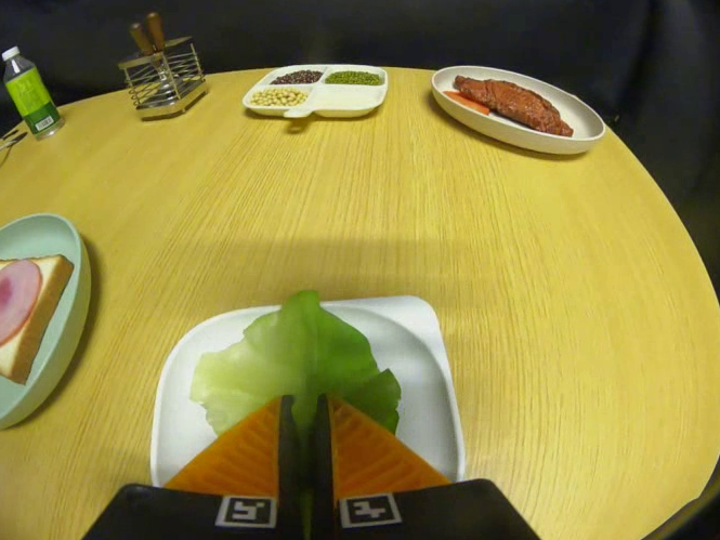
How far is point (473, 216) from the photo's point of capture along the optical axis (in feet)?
0.801

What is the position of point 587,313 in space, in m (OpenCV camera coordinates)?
(0.145, 0.032, 0.190)

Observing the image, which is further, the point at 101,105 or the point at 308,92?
the point at 101,105

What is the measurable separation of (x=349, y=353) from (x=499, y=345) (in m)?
0.084

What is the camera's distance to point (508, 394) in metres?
0.161

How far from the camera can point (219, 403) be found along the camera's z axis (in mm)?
145

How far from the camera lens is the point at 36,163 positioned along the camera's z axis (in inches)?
12.91

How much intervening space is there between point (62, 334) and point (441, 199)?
0.893ft

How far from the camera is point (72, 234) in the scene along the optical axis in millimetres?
193

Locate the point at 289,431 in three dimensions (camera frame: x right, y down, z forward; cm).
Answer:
(-2.3, 6.7, 11.3)

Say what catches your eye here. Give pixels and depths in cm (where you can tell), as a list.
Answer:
- green bottle [31, 95]
- pale green lettuce leaf [295, 355]: 15.4 cm
- white square tray [424, 345]: 16.8 cm
- round wooden table [549, 291]: 20.2 cm

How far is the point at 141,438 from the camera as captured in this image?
5.55 inches

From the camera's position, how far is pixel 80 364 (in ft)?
0.534

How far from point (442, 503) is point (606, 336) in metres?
0.176

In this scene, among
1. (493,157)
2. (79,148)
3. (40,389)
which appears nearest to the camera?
(40,389)

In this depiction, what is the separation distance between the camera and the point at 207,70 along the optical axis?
19.89 inches

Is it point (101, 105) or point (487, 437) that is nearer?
point (487, 437)

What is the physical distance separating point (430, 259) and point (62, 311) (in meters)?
0.250
